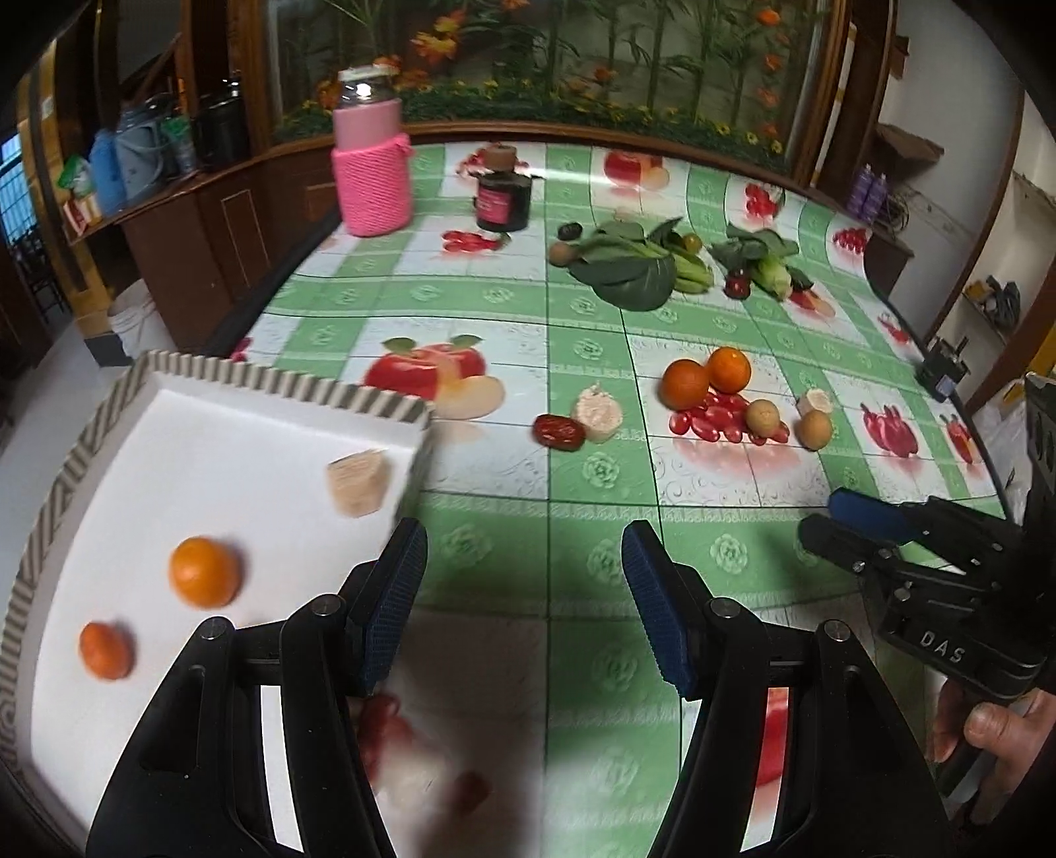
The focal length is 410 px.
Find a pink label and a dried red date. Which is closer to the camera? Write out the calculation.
Pink label: at (493, 204), depth ≈ 36.3 cm
Dried red date: at (555, 430), depth ≈ 21.2 cm
Depths: 21.2 < 36.3
Closer: dried red date
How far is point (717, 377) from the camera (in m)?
0.25
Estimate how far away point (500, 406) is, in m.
0.24
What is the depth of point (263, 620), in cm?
14.2
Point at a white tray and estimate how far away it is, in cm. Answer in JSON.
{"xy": [225, 451], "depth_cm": 19.1}
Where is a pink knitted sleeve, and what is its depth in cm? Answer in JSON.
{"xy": [371, 177], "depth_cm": 31.9}
